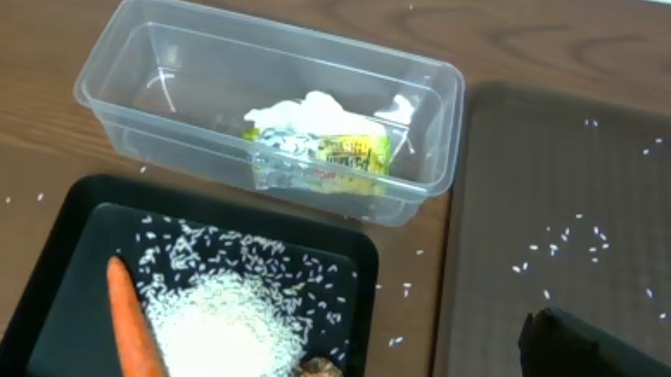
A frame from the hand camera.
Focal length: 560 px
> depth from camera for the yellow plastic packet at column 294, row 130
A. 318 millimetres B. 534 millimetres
B. 534 millimetres
